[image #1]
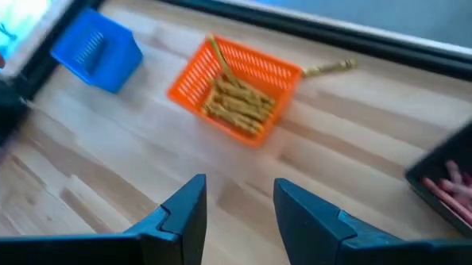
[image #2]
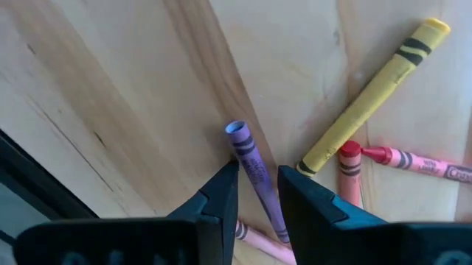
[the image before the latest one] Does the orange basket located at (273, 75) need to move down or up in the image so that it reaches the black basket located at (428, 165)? down
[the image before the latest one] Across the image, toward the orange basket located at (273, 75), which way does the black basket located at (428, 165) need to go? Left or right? left
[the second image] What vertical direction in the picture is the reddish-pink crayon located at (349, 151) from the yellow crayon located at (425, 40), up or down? down
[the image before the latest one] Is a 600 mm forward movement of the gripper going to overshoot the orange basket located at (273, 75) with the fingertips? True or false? True
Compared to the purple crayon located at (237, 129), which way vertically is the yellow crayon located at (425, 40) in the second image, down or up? up
